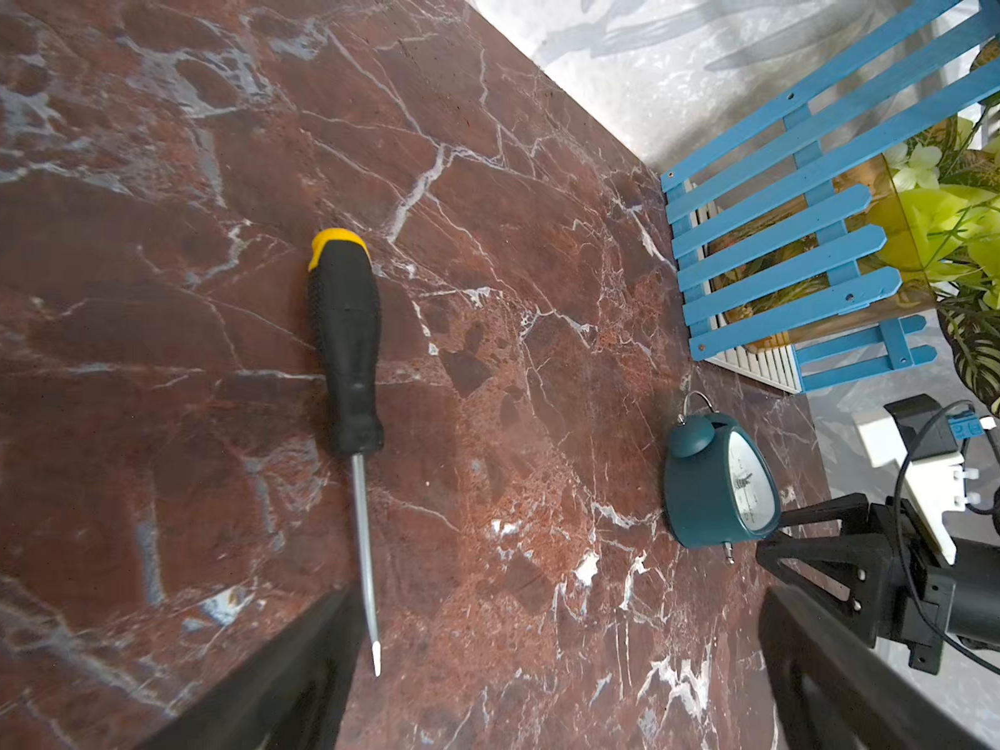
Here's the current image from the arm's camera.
to get to the screwdriver, which way does the gripper go and how far on each axis
Tell me briefly.
Estimate: 0.084 m left, 0.042 m up and 0.099 m forward.
How far forward along the gripper's pointing direction does the dark-teal twin-bell alarm sit relative to the gripper's fingertips? Answer in a sentence.
I'd say 0.163 m.
If you want to line up with the dark-teal twin-bell alarm, is it a left or a right move? Tell me briefly.
Looks like right.
